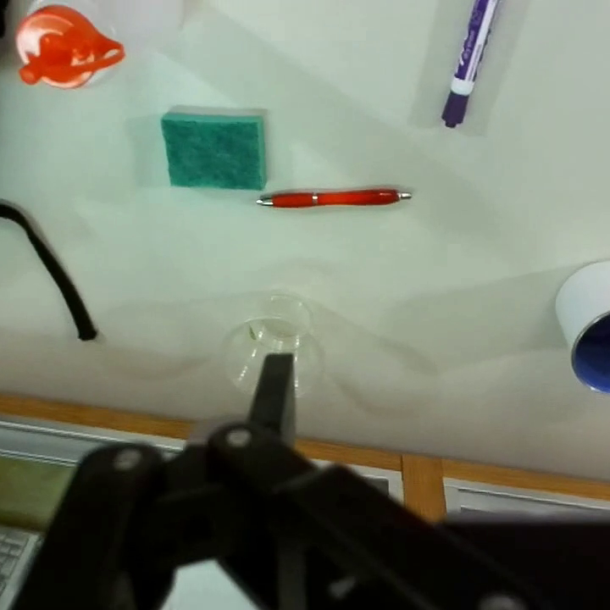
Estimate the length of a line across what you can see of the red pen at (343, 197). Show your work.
Actual size: about 13.7 cm
Edges: (256, 201), (411, 195)
Size in the image = sqrt((411 - 256)^2 + (201 - 195)^2) = 155 px
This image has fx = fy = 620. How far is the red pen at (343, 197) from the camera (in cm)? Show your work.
Depth = focal length * actual size / size in the image = 620 * 13.7 / 155 = 54.8 cm
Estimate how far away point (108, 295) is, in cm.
62.5
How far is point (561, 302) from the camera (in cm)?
58.9
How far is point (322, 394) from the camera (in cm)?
68.5
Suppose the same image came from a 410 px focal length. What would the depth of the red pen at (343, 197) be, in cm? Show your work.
Depth = focal length * actual size / size in the image = 410 * 13.7 / 155 = 36.2 cm
